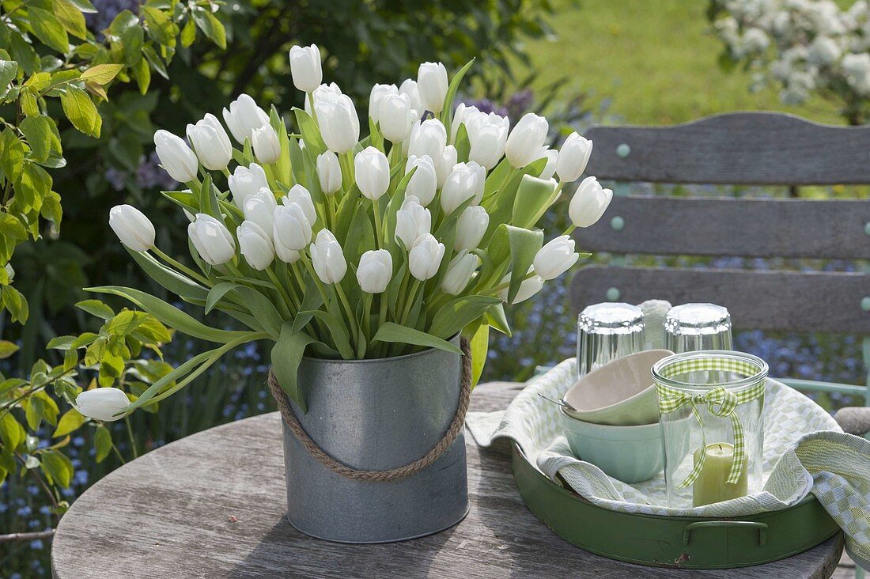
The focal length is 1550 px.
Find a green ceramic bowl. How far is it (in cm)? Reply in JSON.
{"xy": [617, 448], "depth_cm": 163.7}
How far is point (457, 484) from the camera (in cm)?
162.7
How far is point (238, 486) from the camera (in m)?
1.738
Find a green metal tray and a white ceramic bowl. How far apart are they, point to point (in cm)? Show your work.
Green metal tray: at (671, 530), depth ~ 150.6 cm
White ceramic bowl: at (618, 391), depth ~ 170.2 cm
Offset in the image plane ~ 12.5 cm
Depth offset = 170.2 - 150.6 = 19.6 cm
Distance = sqrt(offset in the image plane**2 + depth offset**2) = sqrt(12.5**2 + 19.6**2) = 23.2 cm
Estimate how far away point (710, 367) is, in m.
1.596
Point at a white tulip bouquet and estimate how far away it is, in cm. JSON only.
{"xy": [357, 224], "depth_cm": 150.2}
